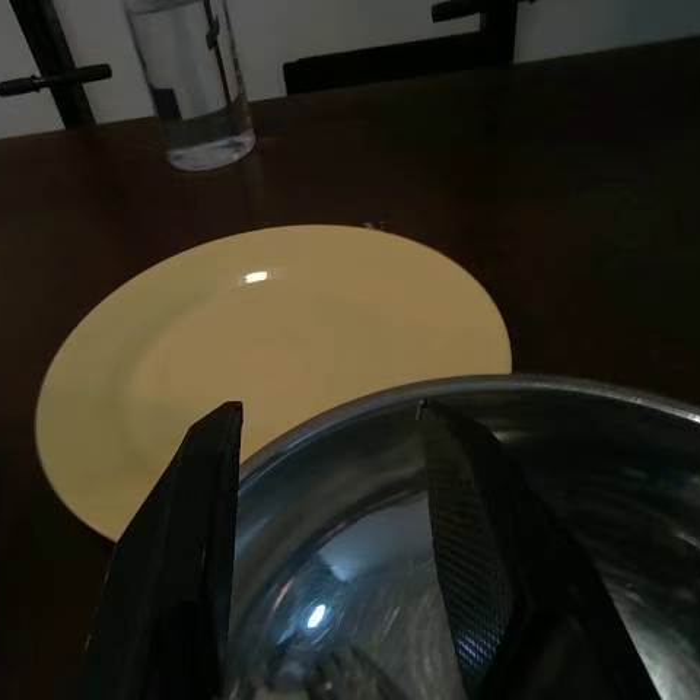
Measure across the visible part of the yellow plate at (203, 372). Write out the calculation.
Physical size: about 20.6 cm
Edge pixels: (38, 443), (455, 265)
Size in pixels = sqrt((455 - 38)^2 + (443 - 265)^2) = 453 px
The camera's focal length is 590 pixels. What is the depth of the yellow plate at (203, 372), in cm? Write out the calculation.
Depth = focal length * physical size / size in pixels = 590 * 20.6 / 453 = 26.8 cm
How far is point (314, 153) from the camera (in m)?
0.444
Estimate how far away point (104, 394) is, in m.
0.270
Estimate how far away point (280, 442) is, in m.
0.142
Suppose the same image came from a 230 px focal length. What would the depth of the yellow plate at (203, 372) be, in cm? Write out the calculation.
Depth = focal length * physical size / size in pixels = 230 * 20.6 / 453 = 10.5 cm
